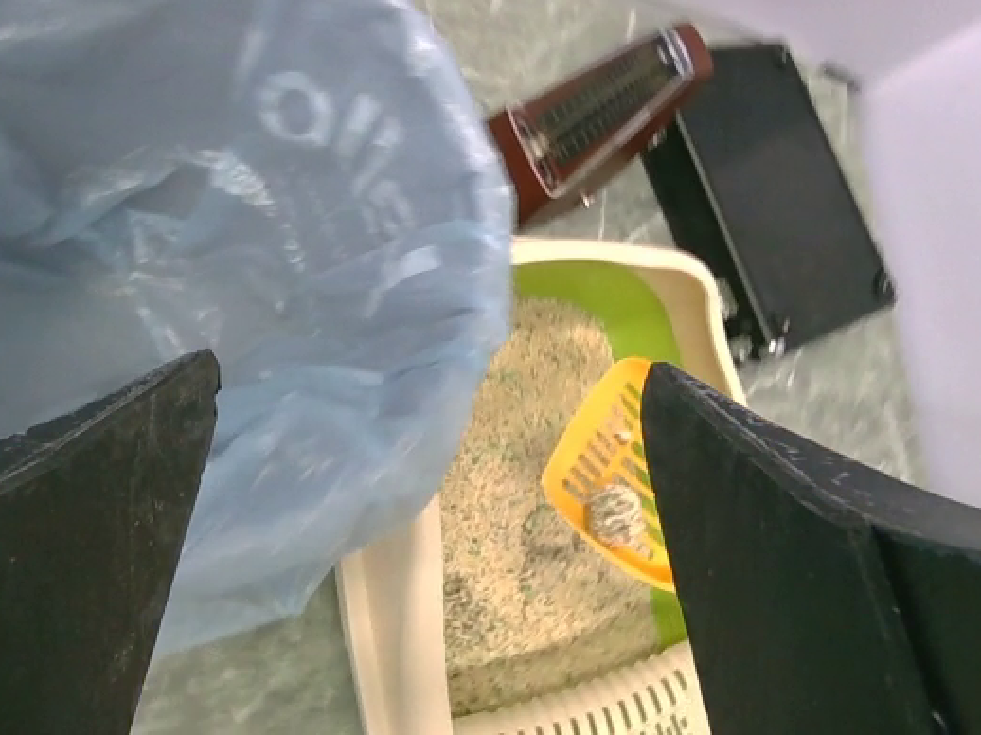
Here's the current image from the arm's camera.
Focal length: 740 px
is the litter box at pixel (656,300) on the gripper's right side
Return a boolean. true
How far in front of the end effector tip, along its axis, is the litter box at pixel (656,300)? 0.255 metres
